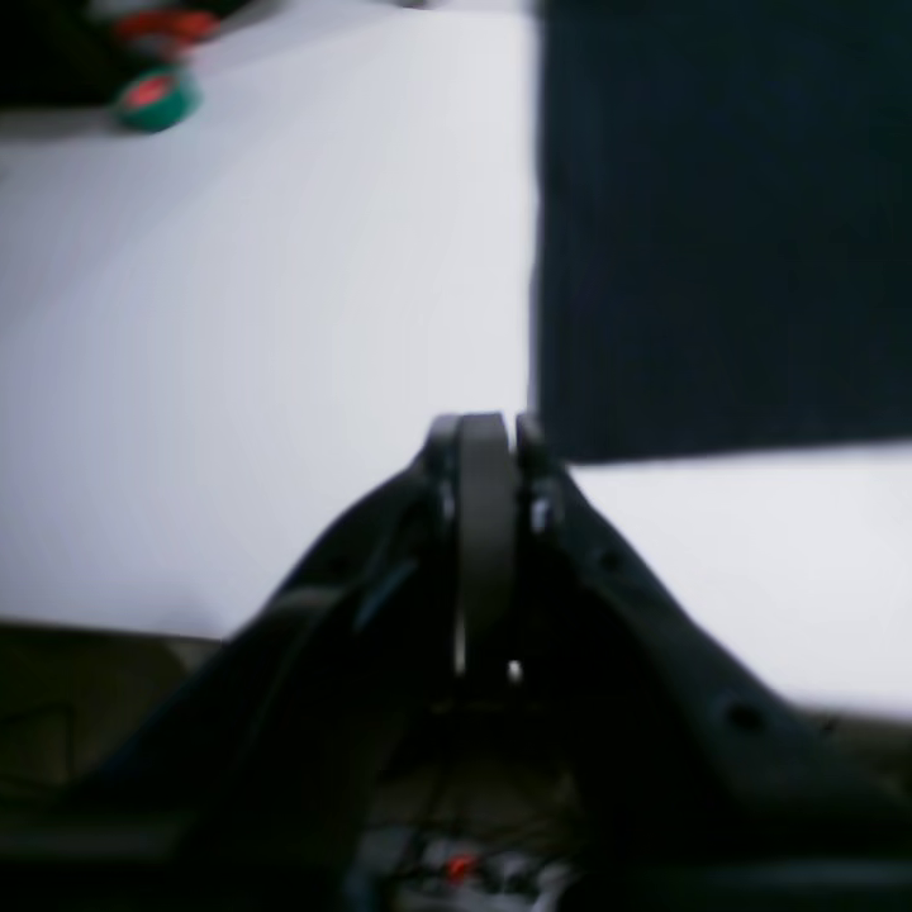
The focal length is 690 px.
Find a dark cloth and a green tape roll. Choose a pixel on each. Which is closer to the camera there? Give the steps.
Dark cloth: pixel (911, 204), depth ≈ 30.3 cm
Green tape roll: pixel (156, 99), depth ≈ 47.2 cm
Compare the depths: 30.3 < 47.2
Closer: dark cloth
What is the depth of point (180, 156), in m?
0.45
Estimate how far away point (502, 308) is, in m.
0.31
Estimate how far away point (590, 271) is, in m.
0.32
